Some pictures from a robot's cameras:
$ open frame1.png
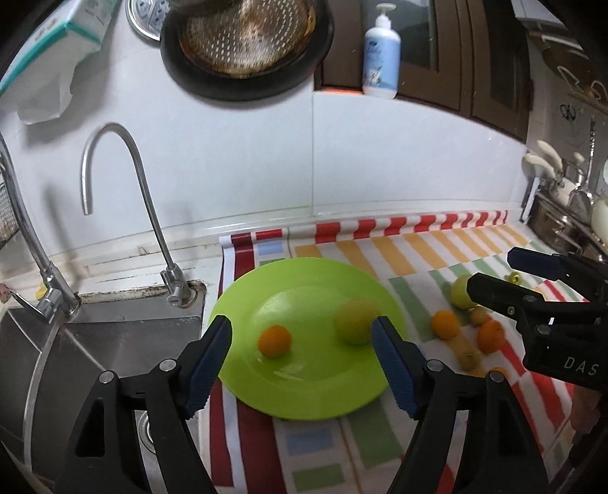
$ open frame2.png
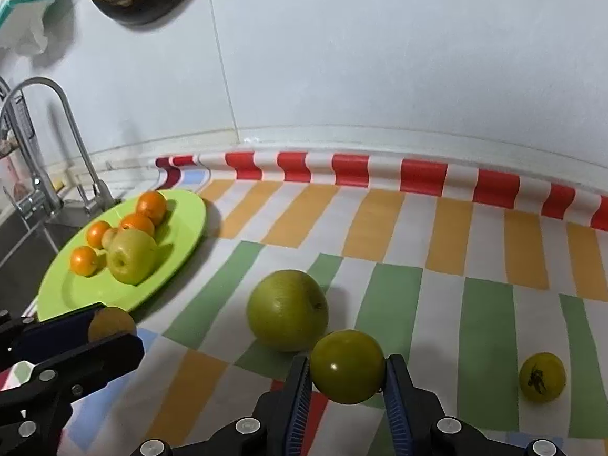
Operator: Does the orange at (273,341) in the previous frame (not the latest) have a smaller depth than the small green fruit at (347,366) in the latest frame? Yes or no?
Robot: No.
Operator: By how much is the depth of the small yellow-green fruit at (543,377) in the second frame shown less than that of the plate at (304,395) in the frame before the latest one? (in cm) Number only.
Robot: 4.1
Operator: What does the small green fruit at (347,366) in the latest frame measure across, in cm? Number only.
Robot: 2.7
